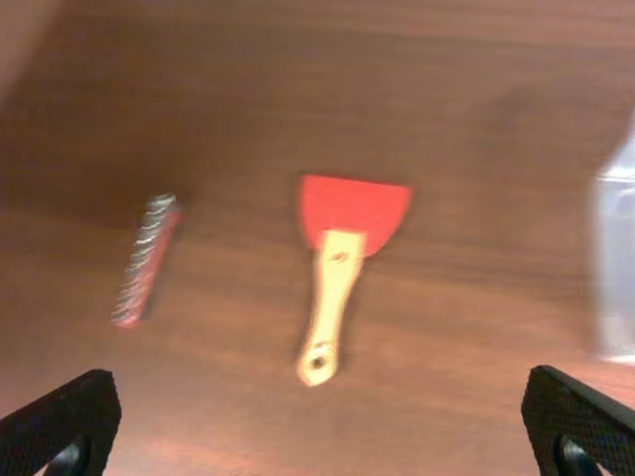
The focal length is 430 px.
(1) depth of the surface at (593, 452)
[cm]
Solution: 7.2 centimeters
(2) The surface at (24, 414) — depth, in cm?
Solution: 7.2 centimeters
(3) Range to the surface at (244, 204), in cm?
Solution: 41.2 centimeters
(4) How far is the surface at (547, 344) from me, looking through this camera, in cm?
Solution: 32.9 centimeters
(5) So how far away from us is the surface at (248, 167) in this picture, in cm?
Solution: 42.8 centimeters
